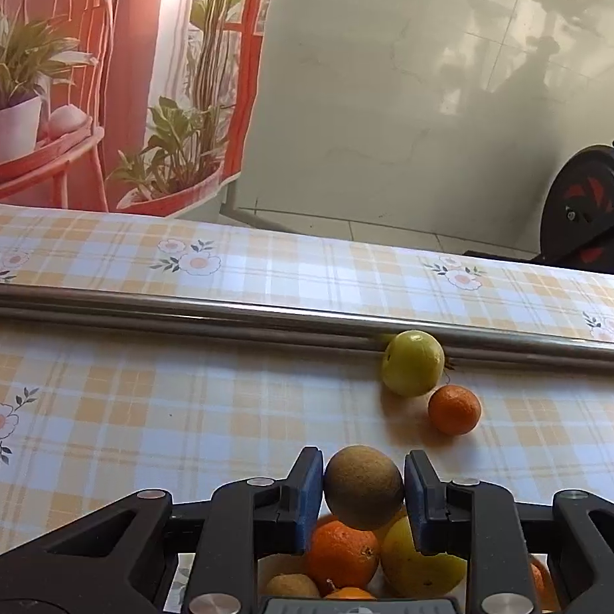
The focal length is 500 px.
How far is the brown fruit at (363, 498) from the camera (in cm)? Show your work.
Actual size ≈ 2.4 cm
Endpoints: (363, 445), (363, 530)
Apparent size = 530 − 445 = 85 px
Distance from the camera = focal length × actual size / apparent size = 500 × 2.4 / 85 = 14.1 cm
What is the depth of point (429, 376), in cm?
34.6
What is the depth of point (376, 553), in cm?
23.4
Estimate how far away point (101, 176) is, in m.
0.765
